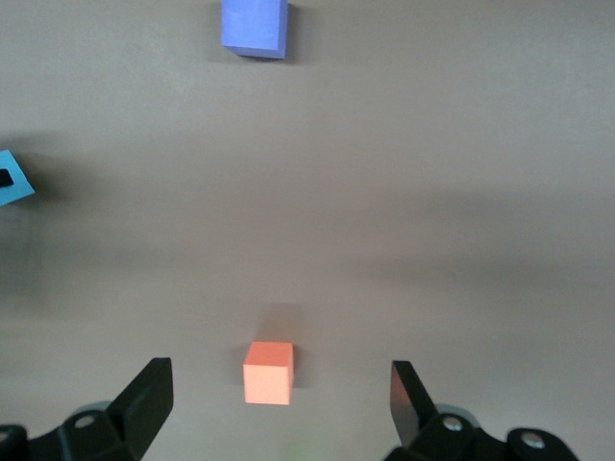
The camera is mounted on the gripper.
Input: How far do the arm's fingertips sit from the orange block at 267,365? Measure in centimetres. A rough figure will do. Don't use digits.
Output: Thirty-seven centimetres
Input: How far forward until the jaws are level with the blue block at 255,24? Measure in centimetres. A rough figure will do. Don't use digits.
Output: Twenty-five centimetres
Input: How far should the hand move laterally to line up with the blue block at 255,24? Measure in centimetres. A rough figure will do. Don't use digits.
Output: Four centimetres left
